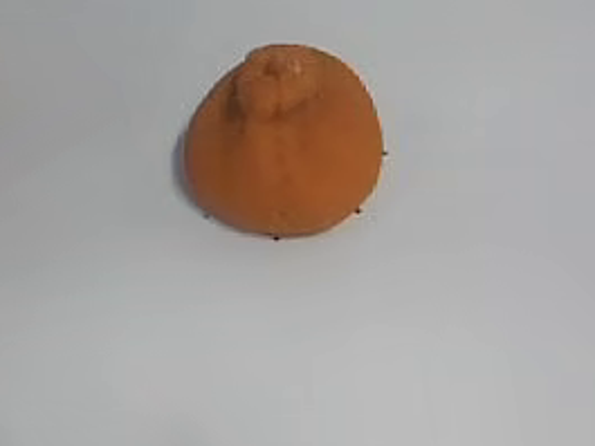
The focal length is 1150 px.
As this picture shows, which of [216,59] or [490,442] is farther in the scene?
[216,59]

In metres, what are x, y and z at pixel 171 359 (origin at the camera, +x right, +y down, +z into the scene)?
(-0.047, 0.051, 0.434)

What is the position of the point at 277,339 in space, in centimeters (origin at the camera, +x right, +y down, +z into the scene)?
(-0.8, 4.4, 43.9)

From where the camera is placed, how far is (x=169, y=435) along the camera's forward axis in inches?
16.27

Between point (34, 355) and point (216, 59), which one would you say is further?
point (216, 59)

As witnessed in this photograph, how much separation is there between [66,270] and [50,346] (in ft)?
0.119

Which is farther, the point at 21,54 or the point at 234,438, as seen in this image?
the point at 21,54

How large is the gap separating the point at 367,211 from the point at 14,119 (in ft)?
0.548

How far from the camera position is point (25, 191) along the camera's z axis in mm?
489

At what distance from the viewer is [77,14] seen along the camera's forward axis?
0.568m

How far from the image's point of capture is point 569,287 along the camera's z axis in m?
0.455

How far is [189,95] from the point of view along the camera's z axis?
1.733 ft

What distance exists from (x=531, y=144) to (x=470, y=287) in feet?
0.284

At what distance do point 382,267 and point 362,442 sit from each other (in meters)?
0.079

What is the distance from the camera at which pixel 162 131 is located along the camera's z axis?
513 mm

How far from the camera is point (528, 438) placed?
41.2 centimetres

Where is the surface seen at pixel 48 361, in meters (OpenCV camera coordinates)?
(-0.094, 0.052, 0.434)

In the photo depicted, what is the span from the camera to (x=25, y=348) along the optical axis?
1.436ft

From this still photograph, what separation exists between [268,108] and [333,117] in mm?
28

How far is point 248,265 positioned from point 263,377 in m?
0.053

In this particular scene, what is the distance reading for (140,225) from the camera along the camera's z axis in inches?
18.78
